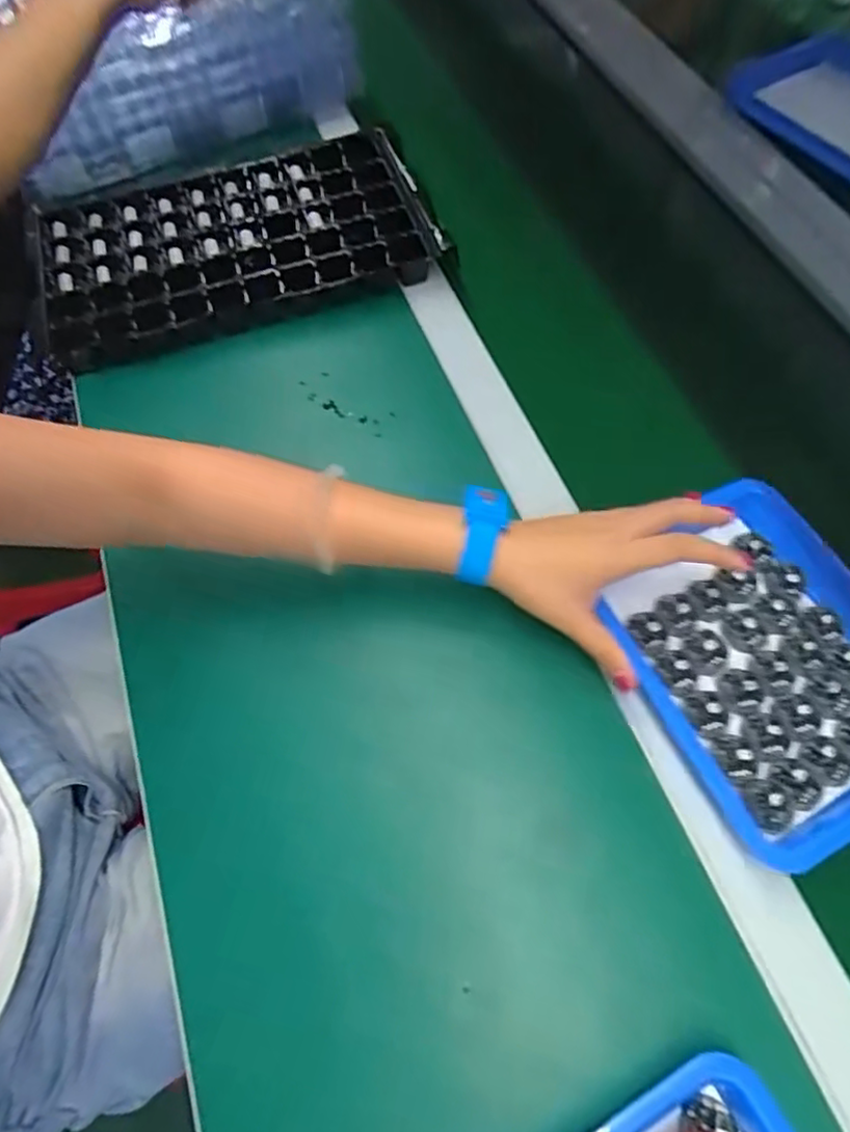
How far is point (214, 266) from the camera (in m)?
0.584
